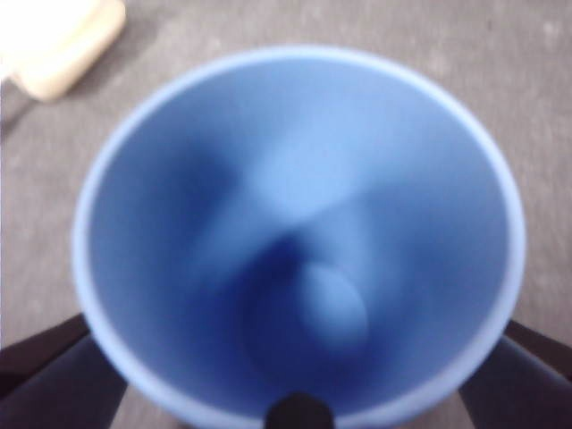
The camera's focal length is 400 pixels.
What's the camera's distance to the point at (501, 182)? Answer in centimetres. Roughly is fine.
7 centimetres.
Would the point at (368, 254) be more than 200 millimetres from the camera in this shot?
Nope.
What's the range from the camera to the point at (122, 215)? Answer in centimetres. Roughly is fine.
8 centimetres.
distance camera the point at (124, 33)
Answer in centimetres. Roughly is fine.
27 centimetres.
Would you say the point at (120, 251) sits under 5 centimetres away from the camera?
Nope.
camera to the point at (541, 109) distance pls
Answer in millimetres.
217 millimetres.
